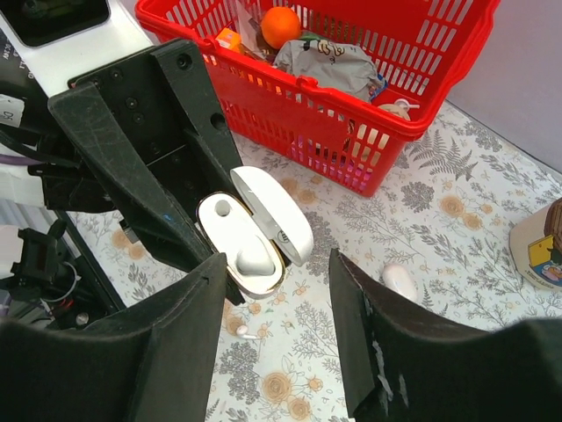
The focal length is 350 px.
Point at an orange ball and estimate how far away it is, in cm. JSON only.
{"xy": [279, 25], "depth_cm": 64.7}
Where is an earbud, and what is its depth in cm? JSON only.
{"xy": [255, 261], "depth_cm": 15.2}
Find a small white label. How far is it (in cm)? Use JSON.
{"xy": [12, 107], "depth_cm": 20.8}
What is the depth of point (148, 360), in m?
0.06
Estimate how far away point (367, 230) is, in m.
0.58
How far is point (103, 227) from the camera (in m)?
0.61
